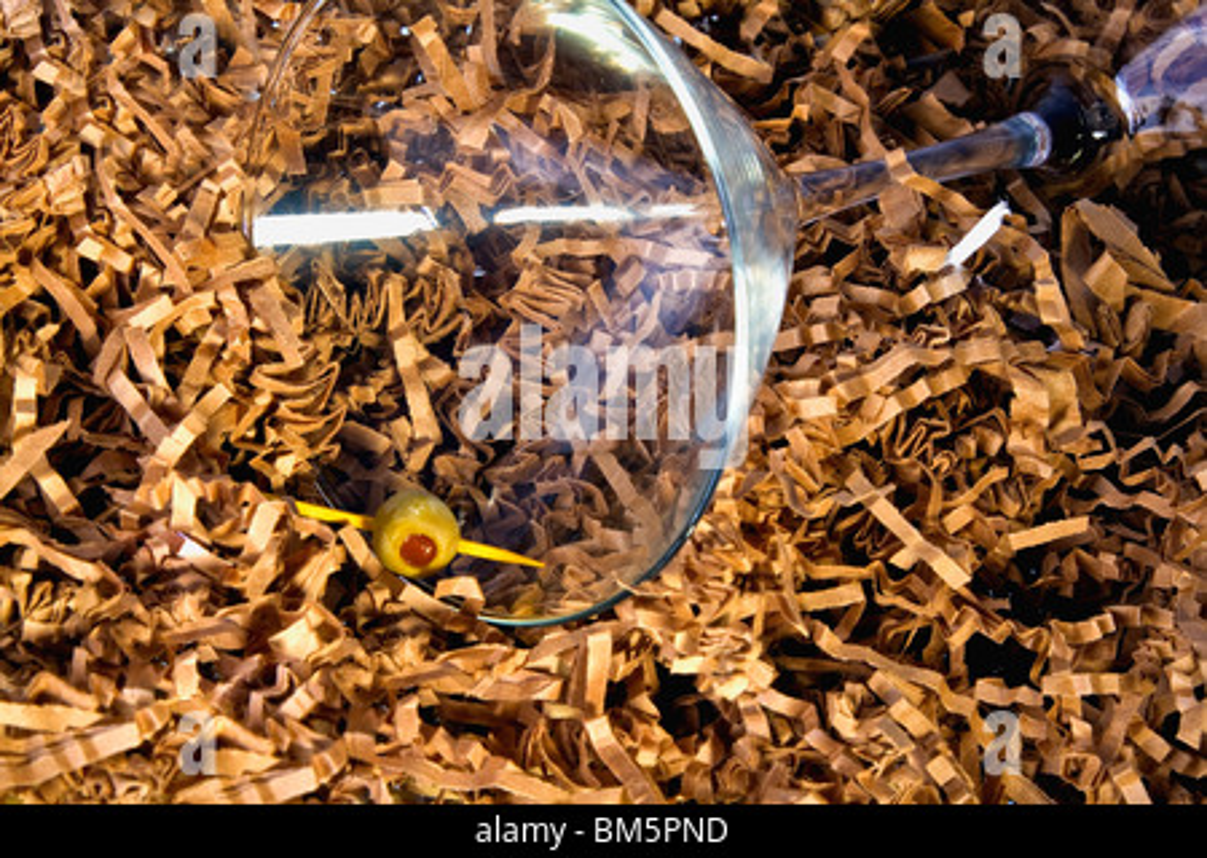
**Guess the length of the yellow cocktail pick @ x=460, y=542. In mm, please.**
About 54 mm

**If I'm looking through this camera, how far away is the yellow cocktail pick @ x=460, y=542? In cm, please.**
About 40.9 cm

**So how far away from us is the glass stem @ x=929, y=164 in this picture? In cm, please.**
About 45.7 cm

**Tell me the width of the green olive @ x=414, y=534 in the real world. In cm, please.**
About 1.8 cm

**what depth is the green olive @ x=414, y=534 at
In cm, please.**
About 40.3 cm

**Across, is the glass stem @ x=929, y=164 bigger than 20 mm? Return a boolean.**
False

